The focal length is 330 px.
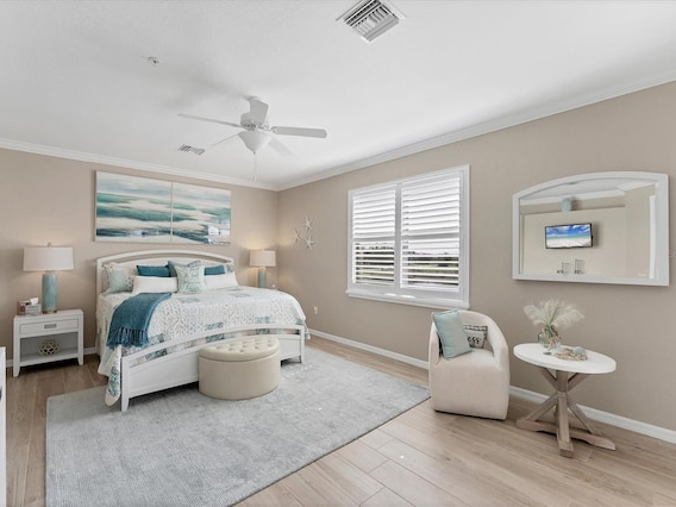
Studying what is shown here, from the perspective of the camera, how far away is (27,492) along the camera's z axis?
1.83 meters

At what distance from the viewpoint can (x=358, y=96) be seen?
2.86 m

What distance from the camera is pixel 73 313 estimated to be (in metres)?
3.91

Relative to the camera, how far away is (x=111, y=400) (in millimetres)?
2725

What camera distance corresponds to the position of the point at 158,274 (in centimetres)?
451

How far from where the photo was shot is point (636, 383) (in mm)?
2633

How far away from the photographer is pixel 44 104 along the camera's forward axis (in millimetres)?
2907

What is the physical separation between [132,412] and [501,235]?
3.75m

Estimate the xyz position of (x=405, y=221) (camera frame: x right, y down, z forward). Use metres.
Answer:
(0.86, -0.40, 4.30)

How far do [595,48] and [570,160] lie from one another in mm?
966

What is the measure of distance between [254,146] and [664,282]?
3.42 m

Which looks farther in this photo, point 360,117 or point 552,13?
point 360,117

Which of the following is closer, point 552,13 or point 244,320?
point 552,13

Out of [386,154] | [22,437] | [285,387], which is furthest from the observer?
[386,154]

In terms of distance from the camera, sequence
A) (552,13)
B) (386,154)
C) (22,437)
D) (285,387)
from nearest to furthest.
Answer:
1. (552,13)
2. (22,437)
3. (285,387)
4. (386,154)

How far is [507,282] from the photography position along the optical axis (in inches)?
132

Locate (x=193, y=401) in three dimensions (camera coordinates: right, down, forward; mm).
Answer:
(-1322, 1351, 3013)

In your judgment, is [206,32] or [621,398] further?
[621,398]

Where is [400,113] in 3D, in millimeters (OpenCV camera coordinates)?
(592, -1334, 3204)

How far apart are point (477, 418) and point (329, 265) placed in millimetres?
3065

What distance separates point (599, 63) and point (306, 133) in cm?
218

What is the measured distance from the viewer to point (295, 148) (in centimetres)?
418

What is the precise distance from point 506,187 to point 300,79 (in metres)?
2.22
